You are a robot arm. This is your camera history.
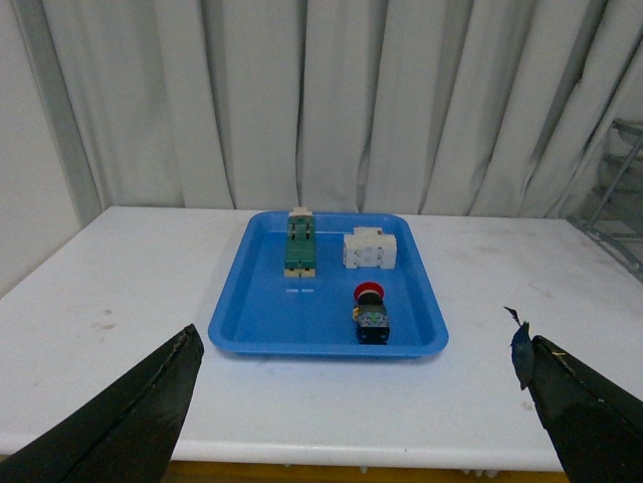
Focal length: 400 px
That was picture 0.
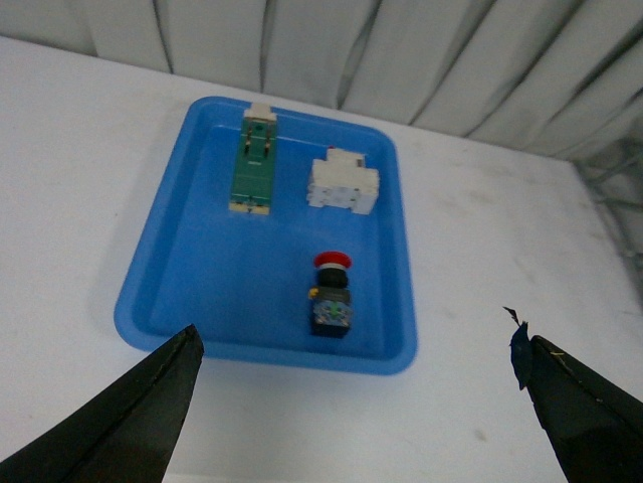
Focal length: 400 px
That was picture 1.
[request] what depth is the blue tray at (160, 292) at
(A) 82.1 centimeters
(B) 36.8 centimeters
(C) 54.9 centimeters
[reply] B
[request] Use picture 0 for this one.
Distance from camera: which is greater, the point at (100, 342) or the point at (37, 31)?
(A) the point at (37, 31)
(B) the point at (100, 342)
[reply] A
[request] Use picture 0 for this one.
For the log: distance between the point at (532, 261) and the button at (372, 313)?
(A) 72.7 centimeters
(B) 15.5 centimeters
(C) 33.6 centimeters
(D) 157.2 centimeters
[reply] C
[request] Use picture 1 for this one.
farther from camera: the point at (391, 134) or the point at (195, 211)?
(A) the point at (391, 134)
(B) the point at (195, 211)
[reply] A
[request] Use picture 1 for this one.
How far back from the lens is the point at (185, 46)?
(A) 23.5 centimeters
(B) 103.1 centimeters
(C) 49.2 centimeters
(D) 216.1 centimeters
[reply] C
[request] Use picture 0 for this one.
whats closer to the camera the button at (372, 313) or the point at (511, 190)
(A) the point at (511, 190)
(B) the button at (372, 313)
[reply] B
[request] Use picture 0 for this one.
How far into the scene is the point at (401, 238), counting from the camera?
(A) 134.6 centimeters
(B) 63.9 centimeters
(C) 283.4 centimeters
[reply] B
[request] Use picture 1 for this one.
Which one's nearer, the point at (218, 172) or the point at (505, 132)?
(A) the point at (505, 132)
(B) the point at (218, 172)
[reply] B
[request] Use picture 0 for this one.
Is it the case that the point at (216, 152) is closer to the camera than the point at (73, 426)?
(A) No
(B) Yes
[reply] A
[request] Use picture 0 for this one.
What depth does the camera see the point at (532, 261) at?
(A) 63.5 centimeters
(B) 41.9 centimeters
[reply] A
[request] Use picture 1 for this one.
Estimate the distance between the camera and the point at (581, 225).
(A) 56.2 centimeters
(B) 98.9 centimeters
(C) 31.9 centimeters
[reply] A
